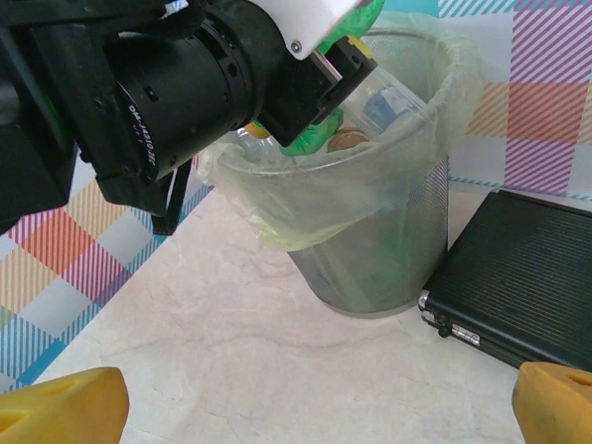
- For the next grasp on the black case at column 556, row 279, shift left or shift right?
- right
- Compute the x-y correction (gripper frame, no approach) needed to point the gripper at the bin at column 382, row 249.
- right 7.2 centimetres / down 12.3 centimetres
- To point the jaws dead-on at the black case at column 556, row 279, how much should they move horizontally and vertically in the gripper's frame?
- right 26.1 centimetres / down 15.1 centimetres
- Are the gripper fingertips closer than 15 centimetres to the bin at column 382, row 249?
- no
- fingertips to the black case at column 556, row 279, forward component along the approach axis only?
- approx. 29.0 centimetres
